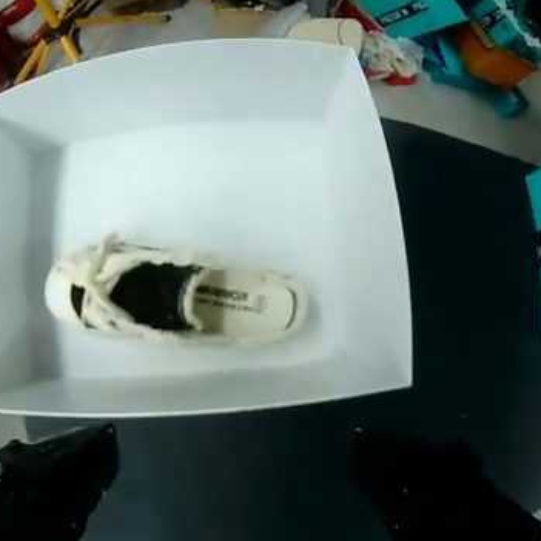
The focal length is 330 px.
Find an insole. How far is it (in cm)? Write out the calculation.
Position in the image: (242, 305)
Opposite edges: (245, 272), (245, 336)
Span in pixels = 336 − 272 = 64 px
Physical span ≈ 6.3 cm
Distance = focal length × physical span ÷ span in pixels = 330 × 6.3 ÷ 64 = 32.5 cm
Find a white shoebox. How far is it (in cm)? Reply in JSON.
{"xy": [235, 148], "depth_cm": 33.6}
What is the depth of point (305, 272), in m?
0.341
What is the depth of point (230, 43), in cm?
20.0
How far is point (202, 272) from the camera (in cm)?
28.8
